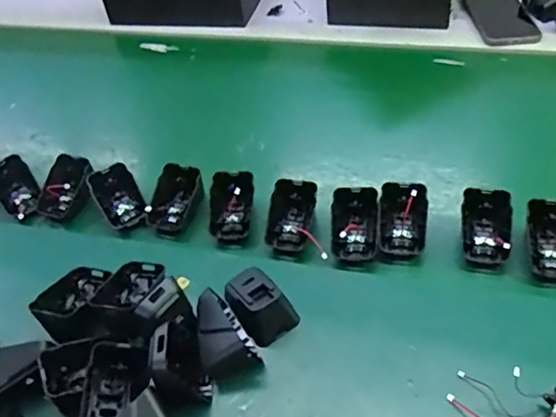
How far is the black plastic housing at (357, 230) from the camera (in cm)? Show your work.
Edges: (355, 187), (355, 265)
Actual size ≈ 7.4 cm
Size in pixels = 265 - 187 = 78 px
Focal length ≈ 550 px
Distance from the camera = focal length × actual size / size in pixels = 550 × 7.4 / 78 = 52.2 cm
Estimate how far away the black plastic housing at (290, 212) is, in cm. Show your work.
Edges: (296, 180), (284, 255)
Actual size ≈ 7.4 cm
Size in pixels = √((296 - 284)² + (255 - 180)²) = 76 px
Distance from the camera = focal length × actual size / size in pixels = 550 × 7.4 / 76 = 53.6 cm
